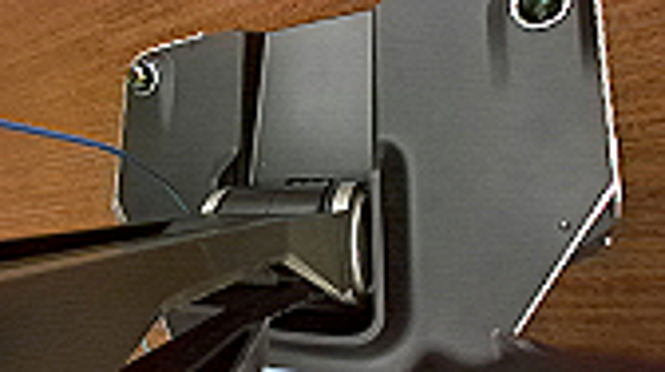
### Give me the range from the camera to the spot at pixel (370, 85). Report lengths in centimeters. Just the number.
46.5

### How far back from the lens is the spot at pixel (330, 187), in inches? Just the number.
13.9

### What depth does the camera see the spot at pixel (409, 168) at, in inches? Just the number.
15.7

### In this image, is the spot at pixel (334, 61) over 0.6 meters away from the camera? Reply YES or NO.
NO

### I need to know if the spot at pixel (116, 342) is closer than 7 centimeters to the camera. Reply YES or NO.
NO

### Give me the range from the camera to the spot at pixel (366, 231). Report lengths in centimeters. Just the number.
34.7

